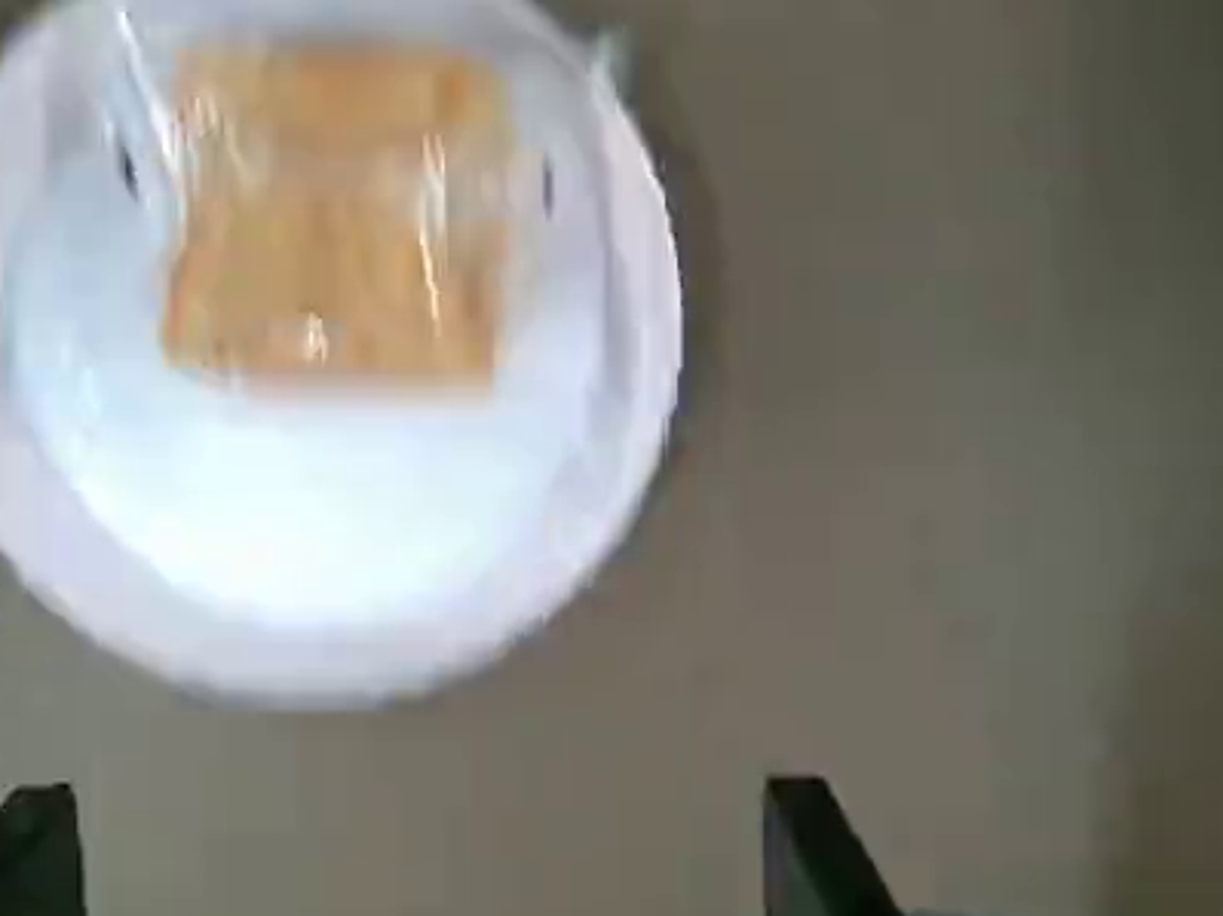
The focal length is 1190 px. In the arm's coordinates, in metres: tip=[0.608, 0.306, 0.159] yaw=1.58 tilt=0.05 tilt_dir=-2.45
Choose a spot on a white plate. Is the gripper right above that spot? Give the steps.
White plate: at (19, 197)
Where the gripper would land: (484, 544)
Gap right in the image ≈ -0.115 m
Gap up in the image ≈ 0.089 m
Image right, in the arm's axes = (cos(yaw), sin(yaw)) = (cos(1.58), sin(1.58)) = (-0.009, 1.000)
Image up, in the arm's axes = (-sin(yaw), cos(yaw)) = (-1.000, -0.009)
Move = gap right × image right + gap up × image up = -0.115 × (-0.009, 1.000) + 0.089 × (-1.000, -0.009) = (-0.088, -0.116) m
New position = tip + move = (0.608, 0.306) + (-0.088, -0.116) = (0.520, 0.190) m
Length of the move = √((-0.088)² + (-0.116)²) = 0.146 m
Lined up (within 0.02 m)? 0.146 ≥ 0.02, so no
